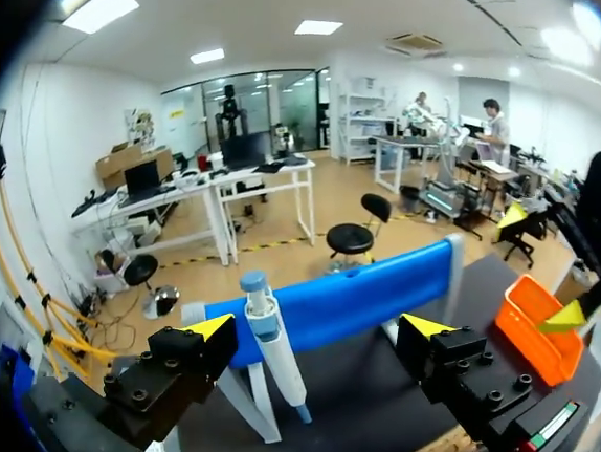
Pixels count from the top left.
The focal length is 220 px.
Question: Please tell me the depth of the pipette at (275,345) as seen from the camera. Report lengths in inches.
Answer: 5.6 inches

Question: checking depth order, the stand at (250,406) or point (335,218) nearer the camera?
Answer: the stand at (250,406)

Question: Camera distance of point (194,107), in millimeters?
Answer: 4503 millimeters

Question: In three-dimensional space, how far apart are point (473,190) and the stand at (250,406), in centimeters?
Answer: 291.7 centimeters

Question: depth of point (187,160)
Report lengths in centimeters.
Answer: 496.3 centimeters

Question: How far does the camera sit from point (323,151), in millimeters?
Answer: 5595 millimeters

